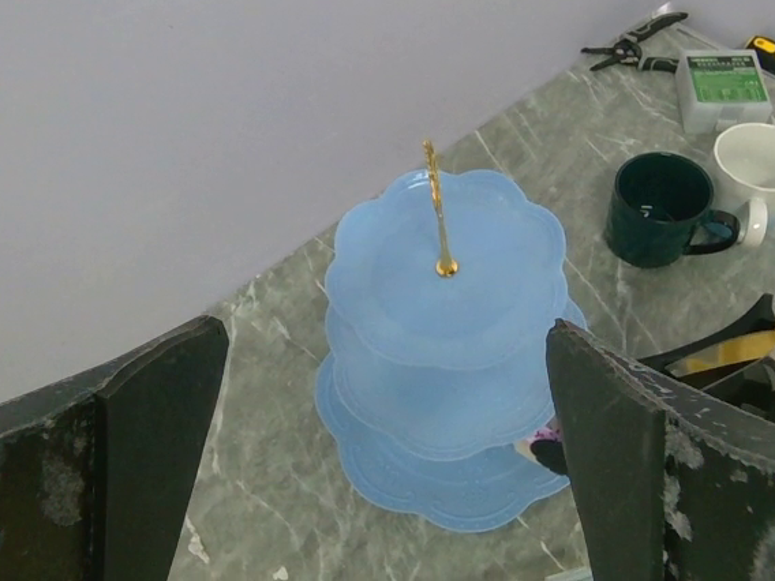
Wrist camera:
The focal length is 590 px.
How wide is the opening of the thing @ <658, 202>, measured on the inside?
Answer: about 8.2 cm
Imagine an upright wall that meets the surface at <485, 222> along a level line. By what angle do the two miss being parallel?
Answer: about 80 deg
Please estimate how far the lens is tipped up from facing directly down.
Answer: about 32 deg
